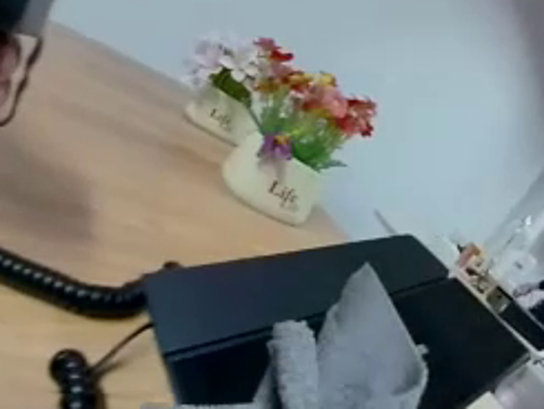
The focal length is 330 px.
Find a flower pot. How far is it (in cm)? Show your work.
Position in the image: (283, 190)
Endpoints: (229, 153), (311, 207)
Size in the image = sqrt((311 - 229)^2 + (207 - 153)^2) = 98 px
Actual size: about 12.2 cm
Distance from the camera = focal length * actual size / size in the image = 330 * 12.2 / 98 = 41.1 cm
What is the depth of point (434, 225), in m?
2.643
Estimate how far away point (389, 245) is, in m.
0.224
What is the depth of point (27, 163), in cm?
19.3
